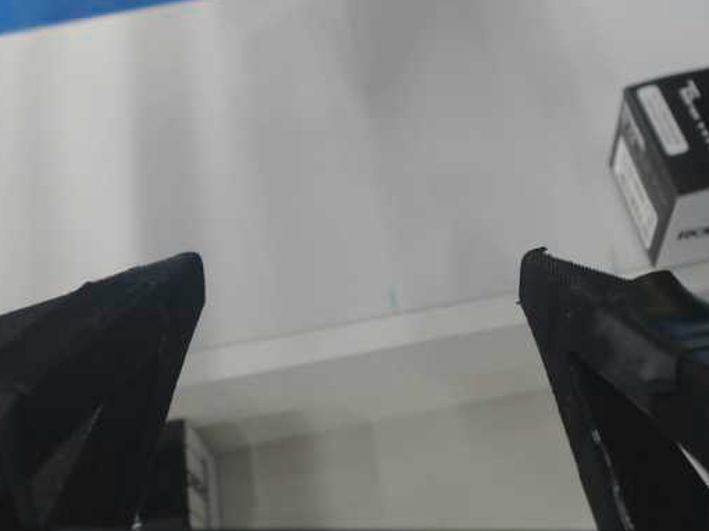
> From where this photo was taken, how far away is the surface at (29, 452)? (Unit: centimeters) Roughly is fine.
9 centimeters
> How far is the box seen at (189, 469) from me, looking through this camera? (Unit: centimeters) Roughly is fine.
38 centimeters
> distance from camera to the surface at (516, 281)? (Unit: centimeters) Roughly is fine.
39 centimeters
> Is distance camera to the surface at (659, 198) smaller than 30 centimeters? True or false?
false
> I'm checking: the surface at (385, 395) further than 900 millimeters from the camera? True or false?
false
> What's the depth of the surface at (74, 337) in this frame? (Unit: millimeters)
104 millimeters
